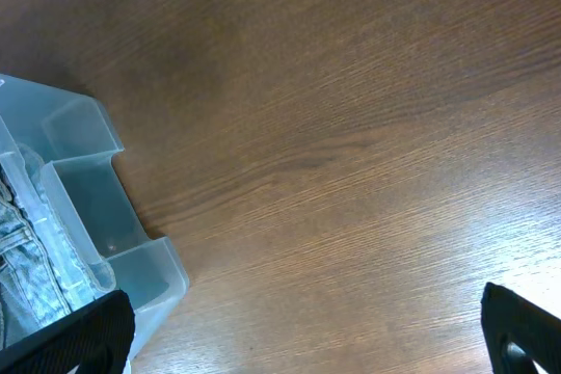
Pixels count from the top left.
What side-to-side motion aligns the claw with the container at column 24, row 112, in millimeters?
251 millimeters to the left.
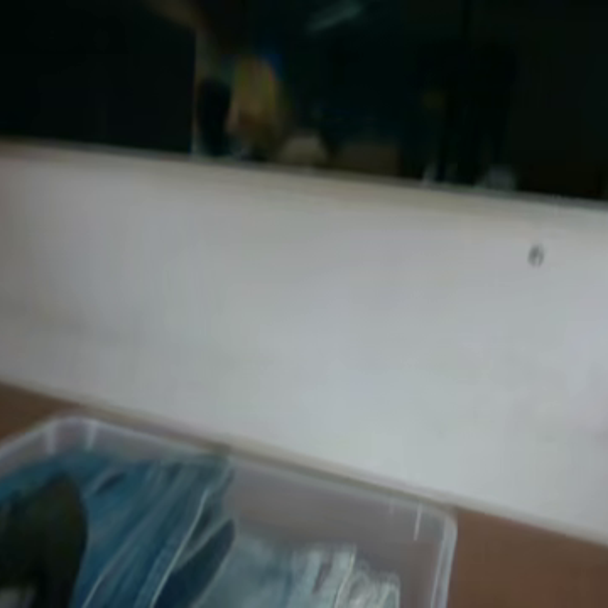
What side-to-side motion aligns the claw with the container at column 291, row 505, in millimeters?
50 millimeters to the left.
